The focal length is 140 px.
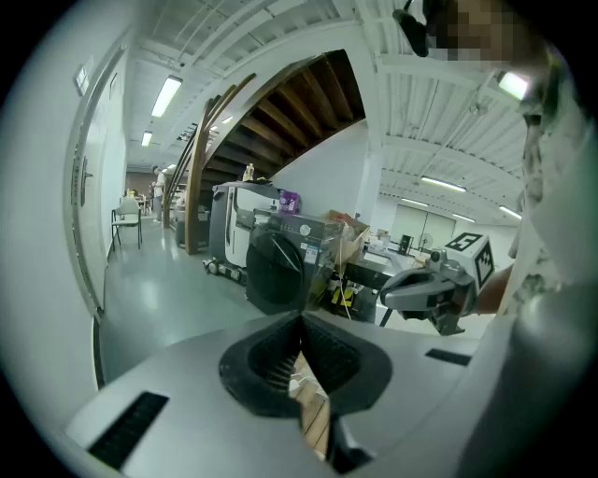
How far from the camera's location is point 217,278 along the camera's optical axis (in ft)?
4.889

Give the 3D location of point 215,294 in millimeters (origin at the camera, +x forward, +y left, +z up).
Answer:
(1231, 810, -536)

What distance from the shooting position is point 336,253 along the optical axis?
1.163 meters

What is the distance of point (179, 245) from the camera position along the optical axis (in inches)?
79.31

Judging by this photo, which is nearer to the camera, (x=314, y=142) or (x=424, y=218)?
(x=314, y=142)

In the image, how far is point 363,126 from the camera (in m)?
1.792

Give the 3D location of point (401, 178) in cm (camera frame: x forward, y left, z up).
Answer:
(357.6, -322.5, 192.3)

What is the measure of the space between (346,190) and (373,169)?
0.814m

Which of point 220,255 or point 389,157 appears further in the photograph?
point 389,157

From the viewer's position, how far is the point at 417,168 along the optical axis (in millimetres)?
2825

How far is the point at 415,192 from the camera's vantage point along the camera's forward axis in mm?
4113

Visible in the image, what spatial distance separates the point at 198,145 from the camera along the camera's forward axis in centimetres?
153.1

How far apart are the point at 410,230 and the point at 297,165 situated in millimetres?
5353

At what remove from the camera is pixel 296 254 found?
0.863m

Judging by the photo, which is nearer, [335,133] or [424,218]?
[335,133]

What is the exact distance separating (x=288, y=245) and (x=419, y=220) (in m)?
6.274

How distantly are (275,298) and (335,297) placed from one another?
0.665 meters

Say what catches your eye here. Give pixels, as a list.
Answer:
- grey floor (159, 299)
